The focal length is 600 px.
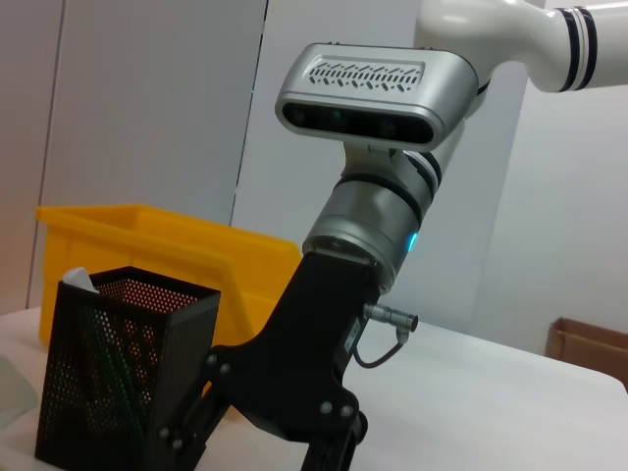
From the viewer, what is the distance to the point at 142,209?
2.015ft

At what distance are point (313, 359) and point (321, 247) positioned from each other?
6.8 cm

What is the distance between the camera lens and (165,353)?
33.2cm

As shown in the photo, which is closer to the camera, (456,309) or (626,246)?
(456,309)

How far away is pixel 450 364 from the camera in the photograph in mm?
681

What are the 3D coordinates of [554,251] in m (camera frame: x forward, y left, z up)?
(2.512, -1.033, -0.056)

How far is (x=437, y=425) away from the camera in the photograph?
0.514m

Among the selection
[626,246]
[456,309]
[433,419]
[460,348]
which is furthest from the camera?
[626,246]

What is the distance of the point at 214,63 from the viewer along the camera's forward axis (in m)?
0.826

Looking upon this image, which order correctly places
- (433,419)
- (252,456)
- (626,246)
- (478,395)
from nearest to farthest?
1. (252,456)
2. (433,419)
3. (478,395)
4. (626,246)

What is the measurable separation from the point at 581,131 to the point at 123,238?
2358 millimetres

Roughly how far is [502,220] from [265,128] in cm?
185.8

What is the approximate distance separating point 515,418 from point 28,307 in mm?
486

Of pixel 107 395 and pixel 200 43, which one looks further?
pixel 200 43

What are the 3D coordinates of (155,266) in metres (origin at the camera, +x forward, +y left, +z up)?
(0.467, 0.118, -0.022)

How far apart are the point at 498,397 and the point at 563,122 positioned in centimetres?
212.2

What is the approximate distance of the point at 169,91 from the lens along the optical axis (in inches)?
29.30

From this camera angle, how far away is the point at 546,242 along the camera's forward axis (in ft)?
8.264

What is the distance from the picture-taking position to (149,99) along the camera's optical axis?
2.339ft

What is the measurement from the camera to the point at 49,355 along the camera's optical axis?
1.140ft

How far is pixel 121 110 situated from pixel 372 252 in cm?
46.7

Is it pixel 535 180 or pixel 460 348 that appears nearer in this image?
pixel 460 348

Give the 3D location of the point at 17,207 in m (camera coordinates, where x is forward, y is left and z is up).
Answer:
(0.568, 0.273, 0.029)
